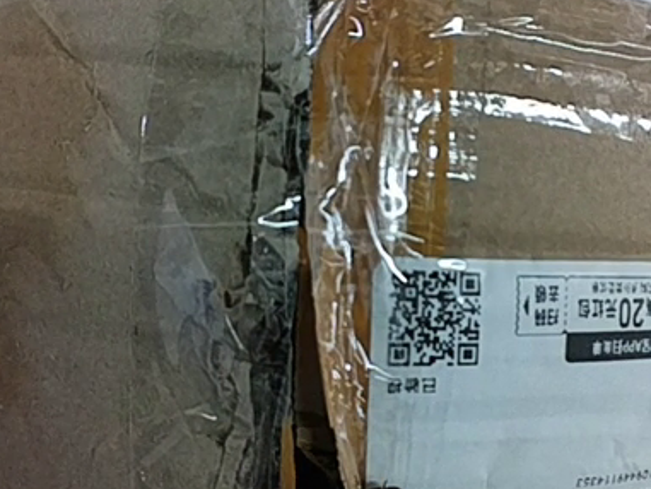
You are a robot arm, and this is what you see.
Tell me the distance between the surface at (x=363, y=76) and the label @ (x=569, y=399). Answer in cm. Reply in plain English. About 6.9 centimeters apart.
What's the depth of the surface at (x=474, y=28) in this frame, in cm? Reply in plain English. Estimated at 9.9 centimeters.
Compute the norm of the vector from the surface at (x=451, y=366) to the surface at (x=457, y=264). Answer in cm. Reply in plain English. Looks like 1.8 centimeters.
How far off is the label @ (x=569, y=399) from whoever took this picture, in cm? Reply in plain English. Roughly 9.7 centimeters.
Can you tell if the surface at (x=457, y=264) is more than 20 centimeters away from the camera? Nope
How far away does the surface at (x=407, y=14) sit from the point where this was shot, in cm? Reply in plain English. 9.8 centimeters or so.
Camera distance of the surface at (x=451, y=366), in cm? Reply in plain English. Maybe 9.7 centimeters.
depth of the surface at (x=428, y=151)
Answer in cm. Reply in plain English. That's 9.8 centimeters.
